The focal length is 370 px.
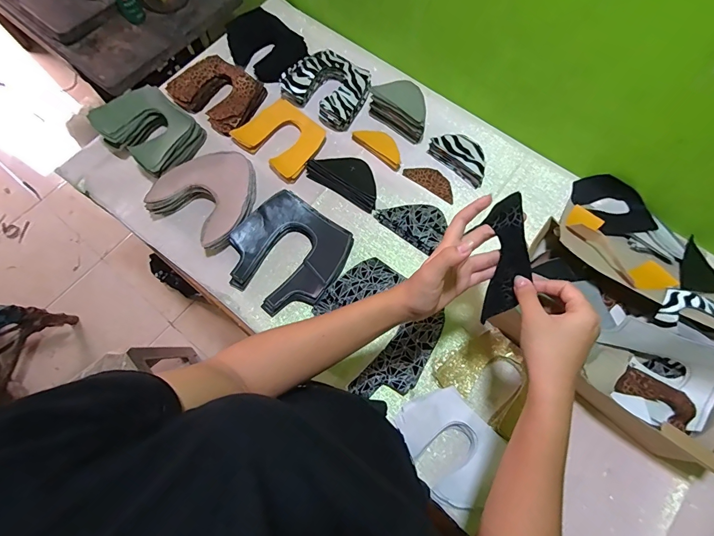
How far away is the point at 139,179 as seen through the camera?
0.72 m

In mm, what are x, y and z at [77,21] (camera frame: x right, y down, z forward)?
(-628, -555, 831)

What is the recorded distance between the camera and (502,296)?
0.39 meters

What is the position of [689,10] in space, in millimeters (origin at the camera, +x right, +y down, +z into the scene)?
(393, -305, 437)

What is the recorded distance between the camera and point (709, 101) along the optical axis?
0.48m

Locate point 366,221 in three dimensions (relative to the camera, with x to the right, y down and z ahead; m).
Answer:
(0.017, -0.085, 0.670)

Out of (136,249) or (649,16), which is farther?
(136,249)

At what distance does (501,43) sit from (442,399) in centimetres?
59.6

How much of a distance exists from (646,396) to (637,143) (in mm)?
385

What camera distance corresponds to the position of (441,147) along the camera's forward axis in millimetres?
678

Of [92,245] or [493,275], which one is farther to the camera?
[92,245]

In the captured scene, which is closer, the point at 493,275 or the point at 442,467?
the point at 493,275

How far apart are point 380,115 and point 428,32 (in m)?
0.17

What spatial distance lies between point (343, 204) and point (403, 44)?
1.144ft

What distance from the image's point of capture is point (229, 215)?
629mm

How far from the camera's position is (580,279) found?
1.974 ft

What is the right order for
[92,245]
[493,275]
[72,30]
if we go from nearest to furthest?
[493,275]
[72,30]
[92,245]

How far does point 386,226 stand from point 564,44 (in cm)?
38.7

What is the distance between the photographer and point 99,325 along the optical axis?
142.1 cm

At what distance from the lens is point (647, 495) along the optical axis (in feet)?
1.68

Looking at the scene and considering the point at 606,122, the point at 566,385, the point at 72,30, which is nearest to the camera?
the point at 566,385

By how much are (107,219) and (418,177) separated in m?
1.42

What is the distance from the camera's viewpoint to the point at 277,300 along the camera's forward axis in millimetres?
610
